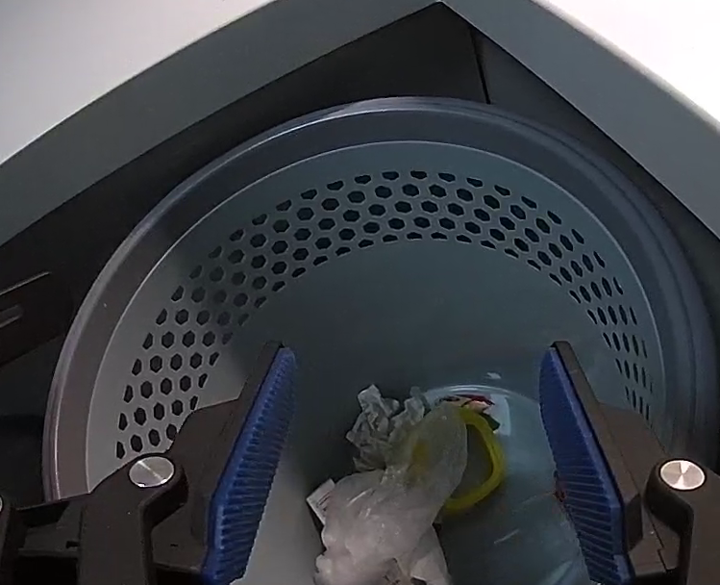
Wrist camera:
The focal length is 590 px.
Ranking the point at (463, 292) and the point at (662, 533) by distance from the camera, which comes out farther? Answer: the point at (463, 292)
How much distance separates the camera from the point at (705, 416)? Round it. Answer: 15 centimetres
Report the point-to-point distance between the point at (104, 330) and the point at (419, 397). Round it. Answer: 23 centimetres
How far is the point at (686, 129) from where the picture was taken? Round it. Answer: 13 centimetres
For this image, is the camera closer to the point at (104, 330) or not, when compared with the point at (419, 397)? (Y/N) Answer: Y
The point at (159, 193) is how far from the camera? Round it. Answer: 29 centimetres
